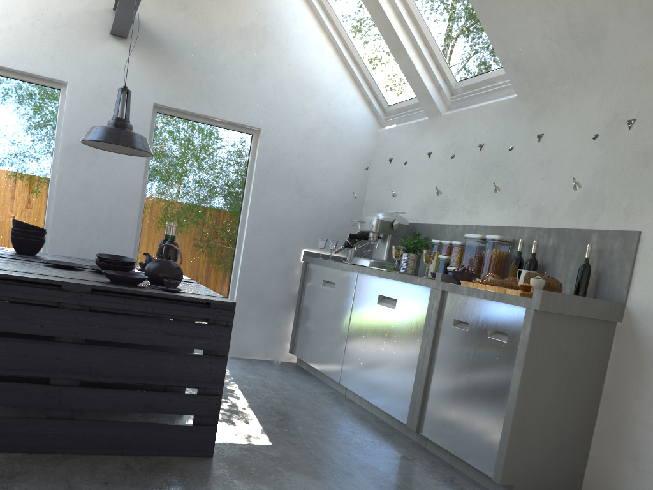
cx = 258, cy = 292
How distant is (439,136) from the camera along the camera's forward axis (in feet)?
14.8

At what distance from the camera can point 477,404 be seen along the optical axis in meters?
3.04

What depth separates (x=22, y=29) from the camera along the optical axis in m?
4.33

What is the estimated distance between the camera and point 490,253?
3.65 metres

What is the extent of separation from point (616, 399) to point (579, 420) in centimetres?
21

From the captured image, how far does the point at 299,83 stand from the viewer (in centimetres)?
512

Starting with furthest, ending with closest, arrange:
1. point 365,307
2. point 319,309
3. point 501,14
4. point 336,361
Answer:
1. point 319,309
2. point 336,361
3. point 365,307
4. point 501,14

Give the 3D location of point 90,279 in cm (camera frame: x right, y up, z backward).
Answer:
(-81, 6, -272)

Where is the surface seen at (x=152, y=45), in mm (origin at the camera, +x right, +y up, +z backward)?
(-854, 2063, -4661)

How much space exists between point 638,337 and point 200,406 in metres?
2.23

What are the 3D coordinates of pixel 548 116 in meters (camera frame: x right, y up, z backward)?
(1.83, 1.10, -3.50)

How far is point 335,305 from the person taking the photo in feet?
15.4

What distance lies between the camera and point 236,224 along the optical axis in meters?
5.18

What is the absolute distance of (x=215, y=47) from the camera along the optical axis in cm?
483

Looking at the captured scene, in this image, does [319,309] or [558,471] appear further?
[319,309]

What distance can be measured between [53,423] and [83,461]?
22cm

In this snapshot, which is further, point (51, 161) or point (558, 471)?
point (51, 161)

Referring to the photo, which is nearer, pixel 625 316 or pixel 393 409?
pixel 625 316

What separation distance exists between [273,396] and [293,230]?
1.81 metres

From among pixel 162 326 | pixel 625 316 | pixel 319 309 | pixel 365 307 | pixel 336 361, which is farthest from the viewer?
pixel 319 309

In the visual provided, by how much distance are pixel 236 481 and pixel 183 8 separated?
12.9 feet

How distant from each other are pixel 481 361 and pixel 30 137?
377 centimetres

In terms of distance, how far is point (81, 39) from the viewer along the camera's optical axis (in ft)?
14.7
